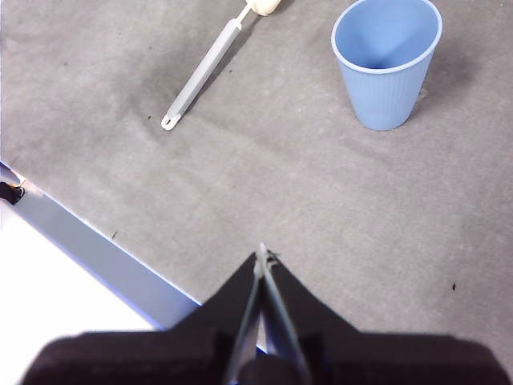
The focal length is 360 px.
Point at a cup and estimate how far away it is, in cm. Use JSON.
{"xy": [385, 59], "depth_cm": 34.7}
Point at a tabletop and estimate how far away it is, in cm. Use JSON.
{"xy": [321, 201], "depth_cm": 36.4}
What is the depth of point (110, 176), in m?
0.45
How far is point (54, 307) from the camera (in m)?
0.41
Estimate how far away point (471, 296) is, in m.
0.30
